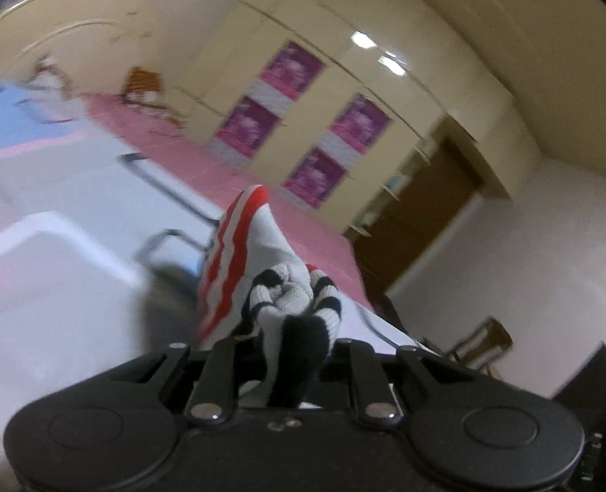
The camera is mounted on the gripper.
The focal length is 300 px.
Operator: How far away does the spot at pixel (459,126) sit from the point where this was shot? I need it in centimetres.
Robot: 245.7
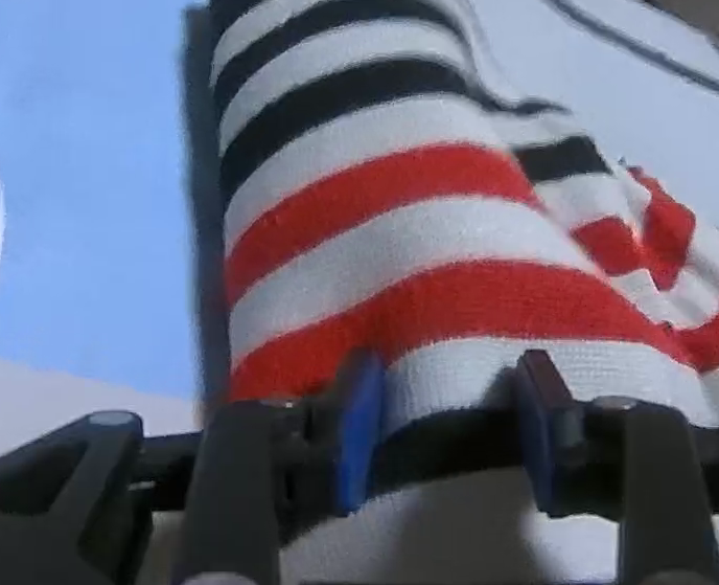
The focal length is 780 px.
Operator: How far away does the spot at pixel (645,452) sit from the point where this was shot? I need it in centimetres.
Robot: 9.1
